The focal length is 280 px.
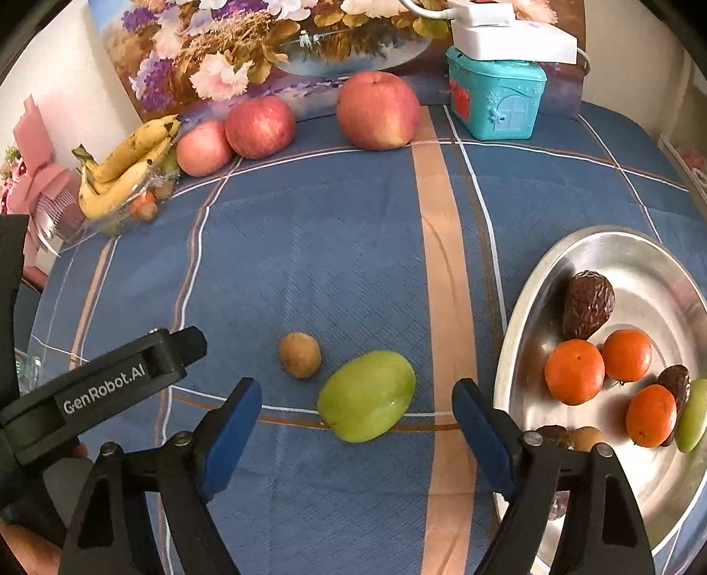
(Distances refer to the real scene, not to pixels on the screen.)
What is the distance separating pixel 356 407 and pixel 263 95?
1.104 feet

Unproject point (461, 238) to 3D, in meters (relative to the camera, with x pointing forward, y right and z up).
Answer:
(0.169, 0.069, 0.032)

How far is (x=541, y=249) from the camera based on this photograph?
15.5cm

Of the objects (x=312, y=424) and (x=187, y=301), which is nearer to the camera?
(x=312, y=424)

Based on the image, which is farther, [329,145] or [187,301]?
[329,145]

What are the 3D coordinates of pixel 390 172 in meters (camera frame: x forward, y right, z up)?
(0.212, 0.030, 0.093)

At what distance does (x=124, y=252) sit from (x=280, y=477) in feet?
1.07

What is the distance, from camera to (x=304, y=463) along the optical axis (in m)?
0.14

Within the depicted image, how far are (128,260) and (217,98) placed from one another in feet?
0.74

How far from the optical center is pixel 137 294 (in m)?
0.23

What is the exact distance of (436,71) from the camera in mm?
227

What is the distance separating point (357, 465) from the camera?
12.9 cm

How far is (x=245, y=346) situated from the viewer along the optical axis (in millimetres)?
175

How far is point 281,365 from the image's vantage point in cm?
16.4

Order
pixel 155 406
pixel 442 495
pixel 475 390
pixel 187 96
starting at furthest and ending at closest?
pixel 187 96, pixel 155 406, pixel 442 495, pixel 475 390

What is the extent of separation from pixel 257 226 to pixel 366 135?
0.12 metres

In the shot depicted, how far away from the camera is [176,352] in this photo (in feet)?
0.32
